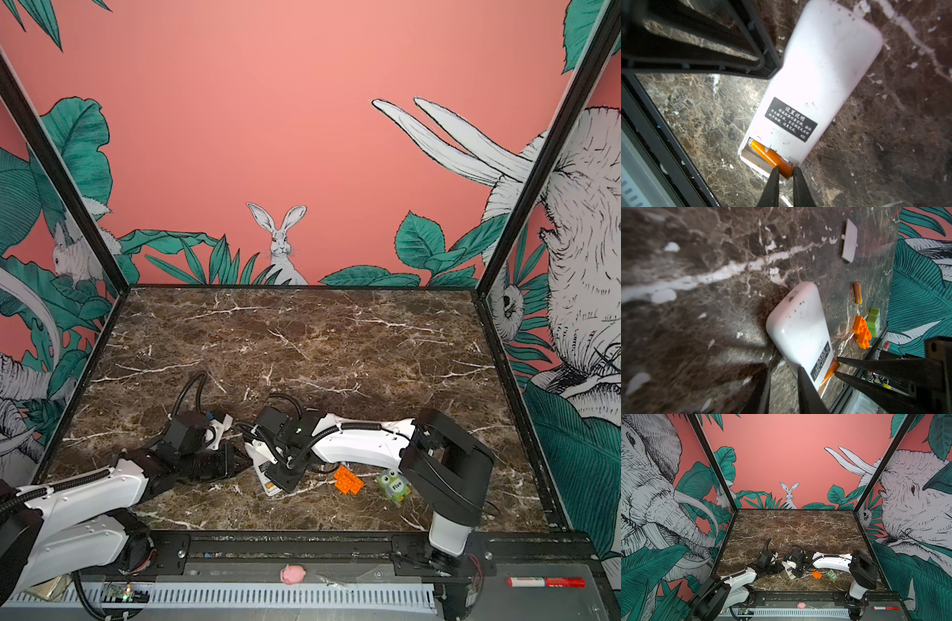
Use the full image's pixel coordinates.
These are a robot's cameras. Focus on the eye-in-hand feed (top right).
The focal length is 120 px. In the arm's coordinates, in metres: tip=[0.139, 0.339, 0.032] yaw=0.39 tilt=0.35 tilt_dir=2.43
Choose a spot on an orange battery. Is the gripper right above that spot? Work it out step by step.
Orange battery: at (770, 155)
Going straight down, the gripper lands at: (783, 174)
Gap right in the image ≈ -0.011 m
Gap up in the image ≈ 0.014 m
Image right, in the arm's axes = (cos(yaw), sin(yaw)) = (cos(0.39), sin(0.39)) = (0.925, 0.380)
Image up, in the arm's axes = (-sin(yaw), cos(yaw)) = (-0.380, 0.925)
Move = gap right · image right + gap up · image up = -0.011 · (0.925, 0.380) + 0.014 · (-0.380, 0.925) = (-0.015, 0.009) m
New position = tip + move = (0.139, 0.339) + (-0.015, 0.009) = (0.124, 0.348) m
Distance to move = √((-0.015)² + 0.009²) = 0.017 m
Lined up (within 0.02 m)? 0.017 < 0.02, so yes
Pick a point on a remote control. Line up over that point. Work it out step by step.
Remote control: at (818, 71)
Going straight down, the gripper lands at: (783, 174)
Gap right in the image ≈ 0.023 m
Gap up in the image ≈ 0.075 m
Image right, in the arm's axes = (cos(yaw), sin(yaw)) = (cos(0.39), sin(0.39)) = (0.925, 0.380)
Image up, in the arm's axes = (-sin(yaw), cos(yaw)) = (-0.380, 0.925)
Move = gap right · image right + gap up · image up = 0.023 · (0.925, 0.380) + 0.075 · (-0.380, 0.925) = (-0.007, 0.078) m
New position = tip + move = (0.139, 0.339) + (-0.007, 0.078) = (0.132, 0.417) m
Distance to move = √((-0.007)² + 0.078²) = 0.078 m
Lined up to begin with (within 0.02 m)? 0.078 ≥ 0.02, so no
